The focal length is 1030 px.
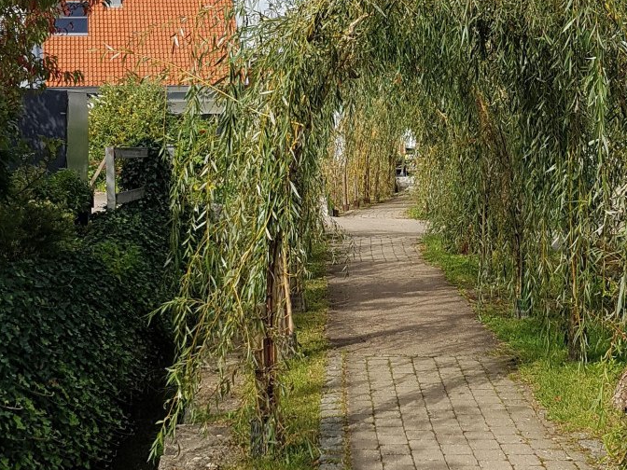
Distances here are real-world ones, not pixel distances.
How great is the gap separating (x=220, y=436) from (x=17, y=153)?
3.59m

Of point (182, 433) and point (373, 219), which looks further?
point (373, 219)

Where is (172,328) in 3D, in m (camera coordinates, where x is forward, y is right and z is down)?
(11.01, -1.50, 1.00)

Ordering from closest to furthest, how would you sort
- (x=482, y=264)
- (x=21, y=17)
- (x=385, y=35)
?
1. (x=385, y=35)
2. (x=21, y=17)
3. (x=482, y=264)

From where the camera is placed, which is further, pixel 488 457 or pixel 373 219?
pixel 373 219

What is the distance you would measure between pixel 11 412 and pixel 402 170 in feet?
119

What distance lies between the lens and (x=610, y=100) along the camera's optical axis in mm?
6428

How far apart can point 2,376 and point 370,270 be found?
10760 millimetres

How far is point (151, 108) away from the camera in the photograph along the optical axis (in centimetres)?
1825

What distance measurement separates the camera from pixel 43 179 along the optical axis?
11086 millimetres

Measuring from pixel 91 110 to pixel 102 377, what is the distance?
16643 millimetres

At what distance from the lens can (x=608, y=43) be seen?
6.16 meters

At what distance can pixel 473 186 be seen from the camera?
11.6m

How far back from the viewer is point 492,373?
30.8 feet

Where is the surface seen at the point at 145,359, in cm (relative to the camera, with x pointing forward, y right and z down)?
(1016, -165, 122)

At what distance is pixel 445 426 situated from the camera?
7.64 metres

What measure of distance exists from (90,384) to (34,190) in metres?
2.98

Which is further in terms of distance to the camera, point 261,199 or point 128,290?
point 128,290

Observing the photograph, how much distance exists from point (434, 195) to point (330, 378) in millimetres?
8212

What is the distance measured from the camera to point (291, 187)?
632 centimetres

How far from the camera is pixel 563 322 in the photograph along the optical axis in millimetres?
9571

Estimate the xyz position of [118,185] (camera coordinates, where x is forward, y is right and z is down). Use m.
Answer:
(14.50, -2.73, -0.70)

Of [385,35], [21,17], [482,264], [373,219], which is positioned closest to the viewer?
[385,35]
